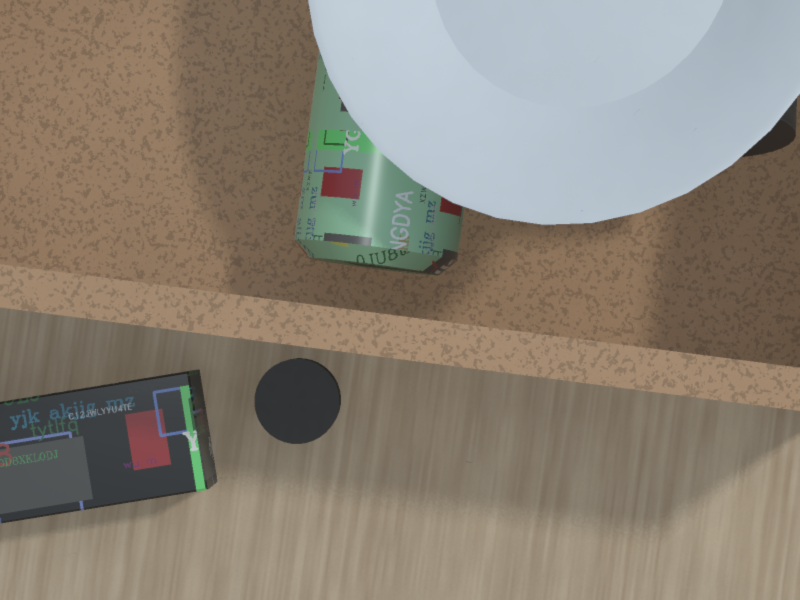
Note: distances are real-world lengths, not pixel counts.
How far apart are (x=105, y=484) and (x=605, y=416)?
19.5 centimetres

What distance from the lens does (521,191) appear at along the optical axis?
0.56m

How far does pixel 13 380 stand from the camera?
662mm

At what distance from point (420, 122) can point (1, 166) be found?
0.607 feet

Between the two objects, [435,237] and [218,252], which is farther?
[218,252]

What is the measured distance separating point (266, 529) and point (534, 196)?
0.623 ft

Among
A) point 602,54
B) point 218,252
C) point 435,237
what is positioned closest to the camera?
point 602,54

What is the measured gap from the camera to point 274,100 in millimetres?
661

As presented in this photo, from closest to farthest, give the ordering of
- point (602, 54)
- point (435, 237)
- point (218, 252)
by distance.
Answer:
point (602, 54), point (435, 237), point (218, 252)

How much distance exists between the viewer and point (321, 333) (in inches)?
21.37

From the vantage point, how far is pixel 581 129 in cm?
56.0

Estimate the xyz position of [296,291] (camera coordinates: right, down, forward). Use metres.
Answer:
(-0.041, -0.003, 0.660)

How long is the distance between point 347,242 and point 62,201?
0.13 meters

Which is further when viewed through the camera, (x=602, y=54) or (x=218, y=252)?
(x=218, y=252)

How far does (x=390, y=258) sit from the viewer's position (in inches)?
23.74

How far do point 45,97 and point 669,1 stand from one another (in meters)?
0.25

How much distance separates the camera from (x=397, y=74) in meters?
0.58

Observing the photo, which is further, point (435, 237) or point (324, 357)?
point (324, 357)

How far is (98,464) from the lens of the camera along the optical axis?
0.63 metres

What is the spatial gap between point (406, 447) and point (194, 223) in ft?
0.40

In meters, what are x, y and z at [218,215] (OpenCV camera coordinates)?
(-0.071, -0.033, 0.661)

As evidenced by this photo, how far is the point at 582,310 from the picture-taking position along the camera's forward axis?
660 mm

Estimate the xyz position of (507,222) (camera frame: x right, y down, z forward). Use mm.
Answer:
(42, -30, 661)
